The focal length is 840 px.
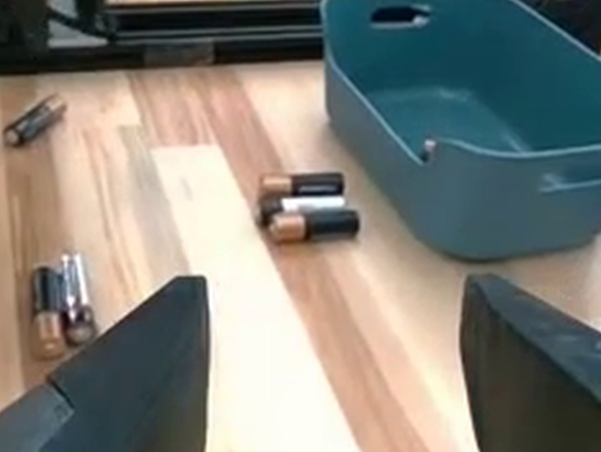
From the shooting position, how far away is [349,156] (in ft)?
1.75

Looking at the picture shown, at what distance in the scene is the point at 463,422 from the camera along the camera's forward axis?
1.225 feet

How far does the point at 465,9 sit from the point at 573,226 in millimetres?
195

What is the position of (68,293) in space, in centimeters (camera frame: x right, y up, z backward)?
(-10.9, -3.1, -38.6)

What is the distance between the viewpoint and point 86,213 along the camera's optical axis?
455 millimetres

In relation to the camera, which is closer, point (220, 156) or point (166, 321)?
point (166, 321)

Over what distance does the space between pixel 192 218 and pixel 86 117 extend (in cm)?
12.4

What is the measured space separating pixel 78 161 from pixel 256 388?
0.20m

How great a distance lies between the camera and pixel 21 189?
46.4 centimetres

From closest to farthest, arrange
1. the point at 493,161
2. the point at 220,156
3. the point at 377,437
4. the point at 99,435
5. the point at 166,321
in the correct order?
the point at 99,435 → the point at 166,321 → the point at 377,437 → the point at 493,161 → the point at 220,156

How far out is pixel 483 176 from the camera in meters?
0.42

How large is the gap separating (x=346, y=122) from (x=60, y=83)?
0.20m

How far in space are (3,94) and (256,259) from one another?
0.747ft

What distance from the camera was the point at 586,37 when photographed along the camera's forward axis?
220.2 cm

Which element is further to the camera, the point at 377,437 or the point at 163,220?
the point at 163,220

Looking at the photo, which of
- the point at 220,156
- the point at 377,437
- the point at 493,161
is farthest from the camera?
the point at 220,156

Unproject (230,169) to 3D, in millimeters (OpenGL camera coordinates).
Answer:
(-43, 35, -507)

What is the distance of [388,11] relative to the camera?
22.30 inches

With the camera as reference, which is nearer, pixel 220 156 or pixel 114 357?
pixel 114 357

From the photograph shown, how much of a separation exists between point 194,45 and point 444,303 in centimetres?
28.2

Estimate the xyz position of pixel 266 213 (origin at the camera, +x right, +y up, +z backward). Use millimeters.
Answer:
(-19, 8, -463)

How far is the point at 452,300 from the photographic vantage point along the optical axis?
0.44 meters

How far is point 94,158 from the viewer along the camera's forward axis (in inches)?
19.53
